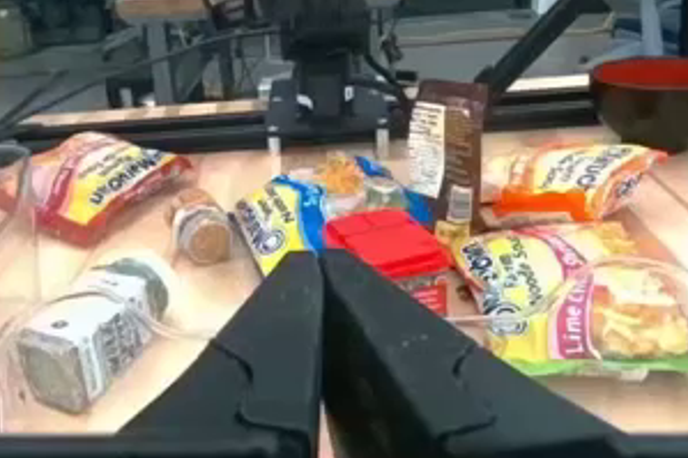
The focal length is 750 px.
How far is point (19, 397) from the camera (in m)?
0.411
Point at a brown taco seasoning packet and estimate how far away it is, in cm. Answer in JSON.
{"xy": [445, 136], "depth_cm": 53.6}
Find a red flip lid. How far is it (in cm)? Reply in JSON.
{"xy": [378, 235], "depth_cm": 39.5}
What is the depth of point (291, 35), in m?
0.715
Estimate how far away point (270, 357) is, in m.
0.071
